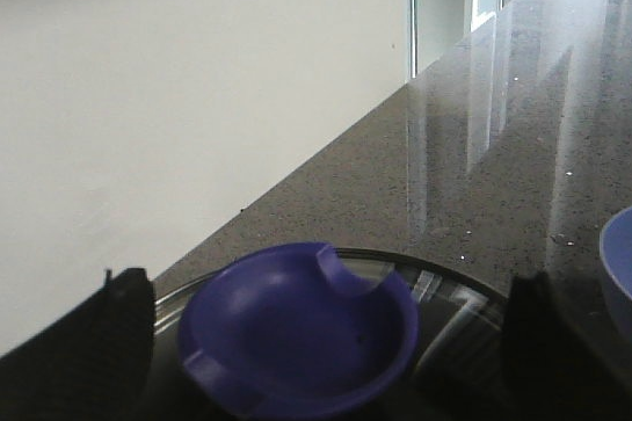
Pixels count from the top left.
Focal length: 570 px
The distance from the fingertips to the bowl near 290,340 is 4 centimetres.
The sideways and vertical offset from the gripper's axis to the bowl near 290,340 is 1 centimetre to the left and 3 centimetres down.
